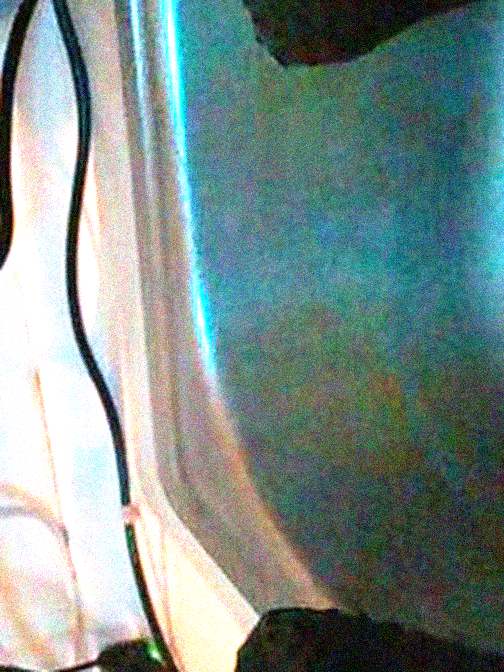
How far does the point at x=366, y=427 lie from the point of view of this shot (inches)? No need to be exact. 14 in, roughly.
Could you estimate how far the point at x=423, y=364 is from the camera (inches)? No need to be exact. Close to 15 in.
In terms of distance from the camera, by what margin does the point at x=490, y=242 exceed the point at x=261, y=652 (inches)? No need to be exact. Around 11 in, I think.
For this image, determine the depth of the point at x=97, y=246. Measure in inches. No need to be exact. 16 in or so.
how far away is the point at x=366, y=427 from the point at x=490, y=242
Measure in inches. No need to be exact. Around 4 in.
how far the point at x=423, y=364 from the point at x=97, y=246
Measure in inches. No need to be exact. Approximately 6 in.
